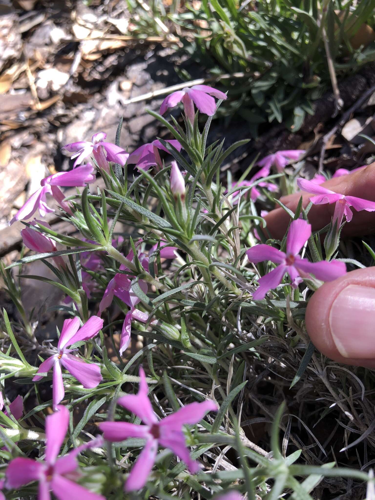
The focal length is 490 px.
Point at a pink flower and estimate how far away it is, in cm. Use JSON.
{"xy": [155, 432], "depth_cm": 8.8}
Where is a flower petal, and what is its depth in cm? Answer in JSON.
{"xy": [188, 414], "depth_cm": 8.6}
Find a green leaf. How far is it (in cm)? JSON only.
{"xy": [51, 254], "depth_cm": 11.6}
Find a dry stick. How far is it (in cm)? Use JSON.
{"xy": [182, 86], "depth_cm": 22.5}
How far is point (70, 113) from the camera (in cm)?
27.2
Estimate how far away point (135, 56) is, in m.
0.272
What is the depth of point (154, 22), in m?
0.248
